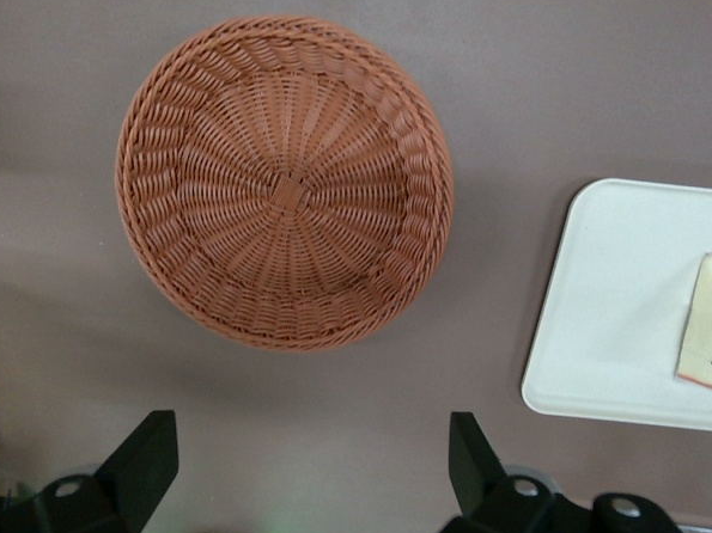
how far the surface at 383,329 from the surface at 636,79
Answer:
Roughly 33 cm in a straight line.
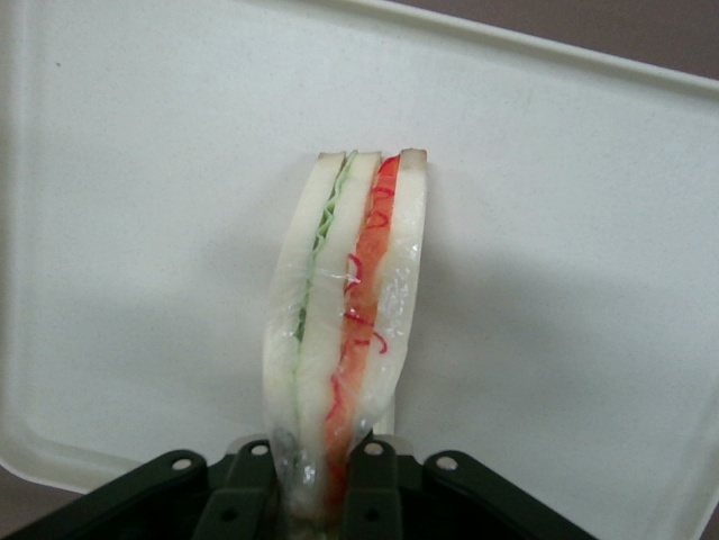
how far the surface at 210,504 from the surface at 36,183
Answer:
Roughly 19 cm in a straight line.
